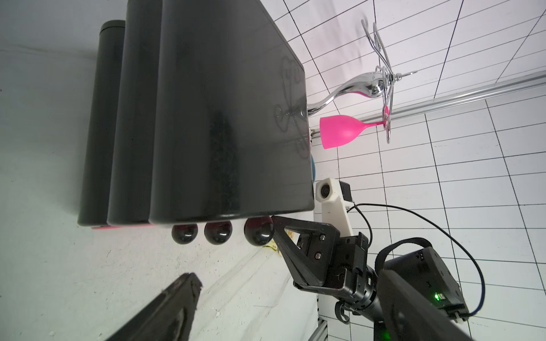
which is deeper the spot at pixel column 79, row 168 or the spot at pixel column 376, row 191
Answer in a sentence.
=> I'd go with the spot at pixel column 376, row 191.
the depth at the spot at pixel column 483, row 149? A rough figure will do. Tell me briefly.
=> Somewhere near 62 centimetres.
What is the distance between the camera and the spot at pixel column 239, row 21? A rough figure will do. Answer in a sentence.
=> It's about 14 centimetres away.
Guess how far the spot at pixel column 425, row 283 is from the lens. A rough figure will do. Tell me briefly.
=> 20 centimetres from the camera.
Is the spot at pixel column 401, row 195 located more distant from the camera compared to the spot at pixel column 67, row 234?
=> yes
What is the Euclidean distance between the spot at pixel column 425, row 283 and the spot at pixel column 67, row 234? A rough figure will do. Answer in a sentence.
=> It's about 36 centimetres.
